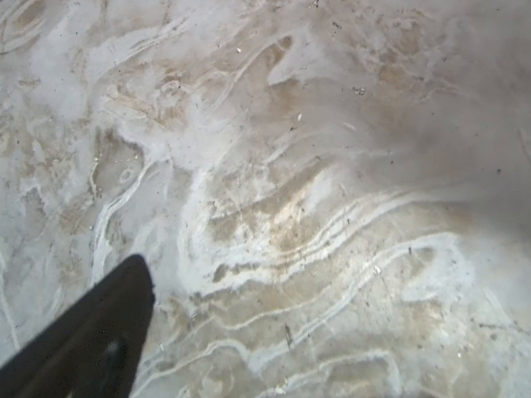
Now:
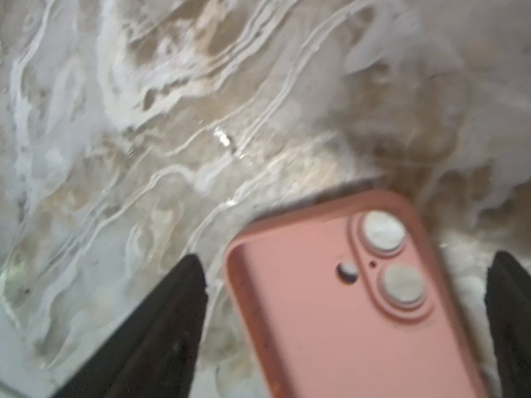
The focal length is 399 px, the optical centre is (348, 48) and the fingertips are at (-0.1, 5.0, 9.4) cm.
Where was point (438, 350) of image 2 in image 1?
out of view
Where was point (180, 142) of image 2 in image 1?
[241, 320]
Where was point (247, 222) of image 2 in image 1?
out of view
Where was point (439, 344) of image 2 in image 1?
out of view
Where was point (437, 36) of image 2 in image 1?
[488, 290]
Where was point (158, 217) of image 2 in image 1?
[208, 384]
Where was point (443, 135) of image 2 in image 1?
[486, 382]
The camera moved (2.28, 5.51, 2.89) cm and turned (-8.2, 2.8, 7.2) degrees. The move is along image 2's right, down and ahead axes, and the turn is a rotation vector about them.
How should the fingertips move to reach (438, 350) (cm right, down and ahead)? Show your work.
Match in image 1: out of view, so can't triangulate
Estimated depth ≈ 13.0 cm
Right of the camera ≈ 2.9 cm
Down from the camera ≈ 9.3 cm
Offset = (right, down, depth) − fingertips = (2.9, 9.3, 13.0) − (-0.1, 5.0, 9.4) = (3.0, 4.3, 3.6) cm
If I closed now, would that point be between the fingertips? no
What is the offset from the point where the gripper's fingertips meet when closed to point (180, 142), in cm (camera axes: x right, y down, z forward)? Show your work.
Match in image 1: (241, 320)
Lens distortion: small, but non-square pixels can throw off triangulation
Estimated depth ≈ 15.2 cm
Right of the camera ≈ -6.4 cm
Down from the camera ≈ 3.4 cm
Offset = (right, down, depth) − fingertips = (-6.4, 3.4, 15.2) − (-0.1, 5.0, 9.4) = (-6.3, -1.6, 5.8) cm
If I closed now, would that point be between the fingertips? no
